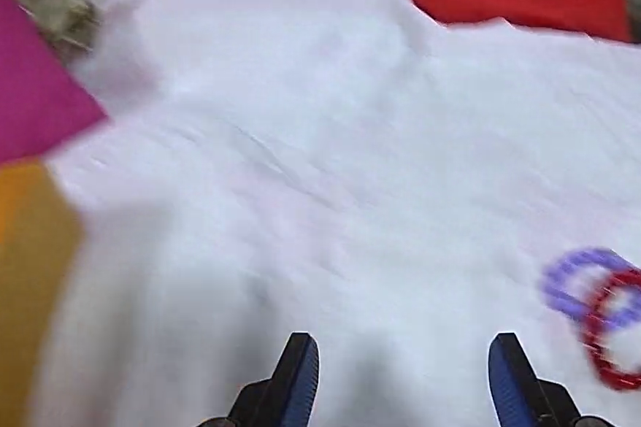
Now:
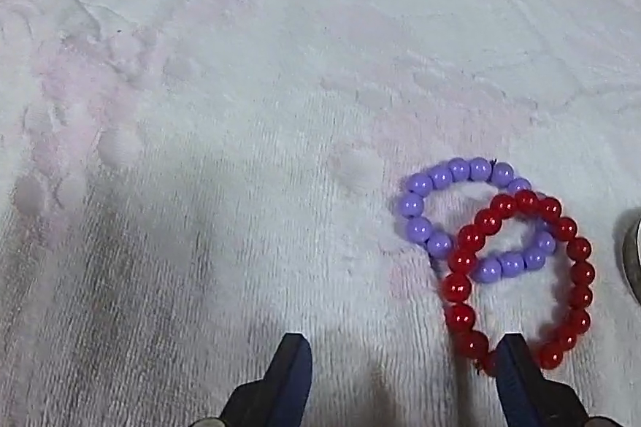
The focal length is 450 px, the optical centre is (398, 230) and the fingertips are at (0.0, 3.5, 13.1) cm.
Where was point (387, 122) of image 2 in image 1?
[528, 228]
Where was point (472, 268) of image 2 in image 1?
[597, 323]
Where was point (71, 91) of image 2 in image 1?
[273, 209]
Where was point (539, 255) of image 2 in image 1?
[640, 310]
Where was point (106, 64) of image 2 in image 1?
[296, 187]
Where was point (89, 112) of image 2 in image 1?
[297, 227]
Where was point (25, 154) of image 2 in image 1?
[251, 259]
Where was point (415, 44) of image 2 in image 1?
[530, 161]
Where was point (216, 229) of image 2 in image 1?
[423, 315]
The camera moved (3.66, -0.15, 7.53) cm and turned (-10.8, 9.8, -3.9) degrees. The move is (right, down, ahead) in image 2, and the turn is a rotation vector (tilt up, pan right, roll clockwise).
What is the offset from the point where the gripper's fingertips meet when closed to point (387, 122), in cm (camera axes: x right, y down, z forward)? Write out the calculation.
Match in image 1: (528, 228)
Lens distortion: too large to triangulate
Depth ~ 18.0 cm
Right of the camera = (x - centre x) * depth / focal length = (387 - 398) * 18.0 / 450 = -0.4 cm
Down from the camera = (y - centre y) * depth / focal length = (122 - 230) * 18.0 / 450 = -4.3 cm
Offset = (right, down, depth) - fingertips = (-0.4, -4.3, 18.0) - (0.0, 3.5, 13.1) = (-0.4, -7.8, 4.9) cm
Between the fingers? no
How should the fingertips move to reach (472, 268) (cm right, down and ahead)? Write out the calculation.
Match in image 1: (597, 323)
Lens distortion: too large to triangulate
Depth ~ 14.7 cm
Right of the camera = (x - centre x) * depth / focal length = (472 - 398) * 14.7 / 450 = 2.4 cm
Down from the camera = (y - centre y) * depth / focal length = (268 - 230) * 14.7 / 450 = 1.2 cm
Offset = (right, down, depth) - fingertips = (2.4, 1.2, 14.7) - (0.0, 3.5, 13.1) = (2.4, -2.3, 1.6) cm
Between the fingers? no
